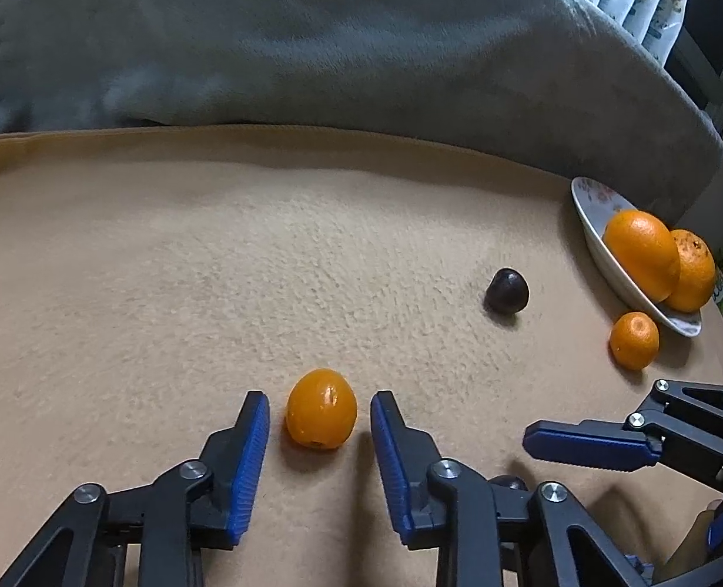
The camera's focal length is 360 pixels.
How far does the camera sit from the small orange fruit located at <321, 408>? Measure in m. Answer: Measured from the camera, the small orange fruit located at <321, 408> is 0.111 meters away.
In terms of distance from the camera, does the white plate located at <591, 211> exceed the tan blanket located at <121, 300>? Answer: yes
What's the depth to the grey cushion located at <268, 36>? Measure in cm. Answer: Along the camera's viewing axis, the grey cushion located at <268, 36> is 16.2 centimeters out.
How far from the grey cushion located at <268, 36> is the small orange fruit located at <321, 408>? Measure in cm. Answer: Going straight from the small orange fruit located at <321, 408> to the grey cushion located at <268, 36> covers 19.4 centimeters.
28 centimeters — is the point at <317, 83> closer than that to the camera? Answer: yes
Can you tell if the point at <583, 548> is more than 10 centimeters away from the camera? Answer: no
